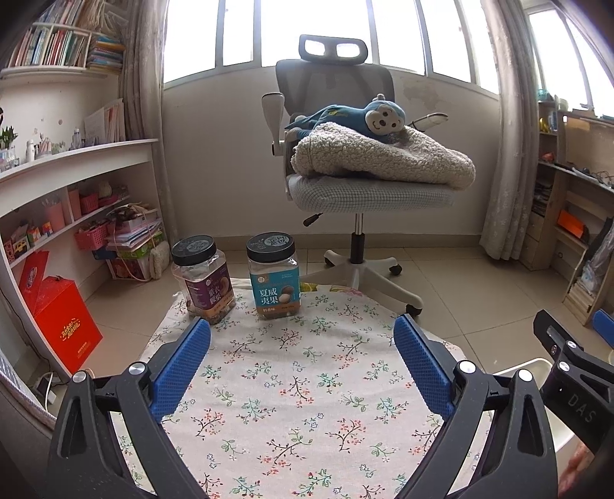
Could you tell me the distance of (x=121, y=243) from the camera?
3.079 feet

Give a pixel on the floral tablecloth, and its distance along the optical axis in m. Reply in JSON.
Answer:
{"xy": [292, 392], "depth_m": 0.329}

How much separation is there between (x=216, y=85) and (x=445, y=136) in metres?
1.350

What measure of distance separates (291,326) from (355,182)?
0.353 metres

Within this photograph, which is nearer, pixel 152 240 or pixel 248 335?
pixel 248 335

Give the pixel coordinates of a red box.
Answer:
(61,319)

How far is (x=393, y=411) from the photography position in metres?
0.279

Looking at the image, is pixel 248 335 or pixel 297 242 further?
pixel 297 242

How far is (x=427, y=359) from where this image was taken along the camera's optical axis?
0.258 feet

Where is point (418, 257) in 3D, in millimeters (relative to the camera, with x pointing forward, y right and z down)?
(1269, 679, 21)

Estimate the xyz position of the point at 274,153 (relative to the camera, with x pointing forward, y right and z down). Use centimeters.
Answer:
(84.4, -10.6, -38.5)

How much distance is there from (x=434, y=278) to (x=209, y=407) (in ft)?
3.696

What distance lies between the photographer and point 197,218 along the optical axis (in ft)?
4.381

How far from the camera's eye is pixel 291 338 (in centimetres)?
43.4

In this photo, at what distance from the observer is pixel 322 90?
2.733ft

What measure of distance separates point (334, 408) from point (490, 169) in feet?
5.462

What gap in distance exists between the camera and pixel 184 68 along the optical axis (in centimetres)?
95.6

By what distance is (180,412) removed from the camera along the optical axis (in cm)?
27.5

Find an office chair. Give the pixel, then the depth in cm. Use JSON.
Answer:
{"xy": [368, 192], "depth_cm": 51.0}

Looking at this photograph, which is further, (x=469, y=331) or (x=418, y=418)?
(x=469, y=331)
